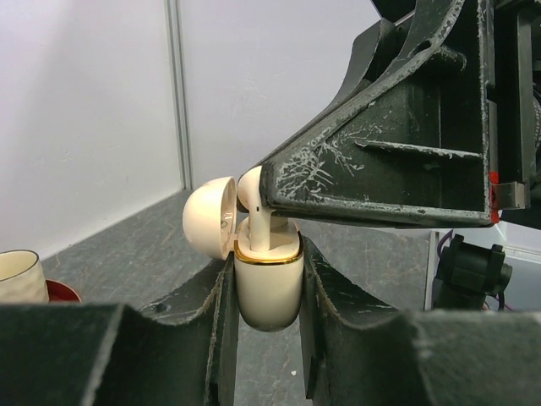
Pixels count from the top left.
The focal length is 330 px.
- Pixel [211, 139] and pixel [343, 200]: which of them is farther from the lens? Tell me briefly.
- Looking at pixel [211, 139] and pixel [343, 200], the one further back is pixel [211, 139].
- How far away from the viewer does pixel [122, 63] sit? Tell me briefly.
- Measured from the camera, pixel [122, 63] is 78.1 centimetres away.
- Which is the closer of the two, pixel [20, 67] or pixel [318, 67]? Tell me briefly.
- Comparing how far pixel [20, 67] and pixel [318, 67] are from the camera, the nearer is pixel [20, 67].
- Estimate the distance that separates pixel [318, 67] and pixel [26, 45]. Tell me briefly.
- The real-world distance between pixel [318, 67] and pixel [26, 45] is approximately 58.0 centimetres.
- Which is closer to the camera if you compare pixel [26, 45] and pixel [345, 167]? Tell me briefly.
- Weighing pixel [26, 45] against pixel [345, 167] for camera distance, the nearer is pixel [345, 167].
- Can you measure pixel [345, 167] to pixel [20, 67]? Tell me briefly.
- Pixel [20, 67] lies at a distance from pixel [345, 167] of about 72.6 centimetres.
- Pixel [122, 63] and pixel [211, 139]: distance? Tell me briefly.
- Measured in 3D, the distance from pixel [122, 63] to pixel [211, 139] is 29.9 centimetres.
